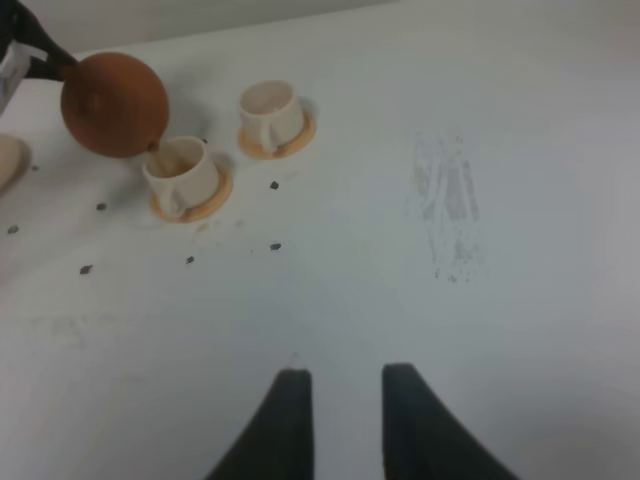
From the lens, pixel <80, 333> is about 18.3 in away.
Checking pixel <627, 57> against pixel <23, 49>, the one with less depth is pixel <23, 49>.
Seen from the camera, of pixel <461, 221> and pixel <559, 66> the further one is pixel <559, 66>.
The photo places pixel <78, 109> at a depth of 18.1 in.
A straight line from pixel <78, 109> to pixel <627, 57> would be 18.8 in long.
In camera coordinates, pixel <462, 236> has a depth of 18.0 in.
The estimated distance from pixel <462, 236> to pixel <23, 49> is 13.3 in.
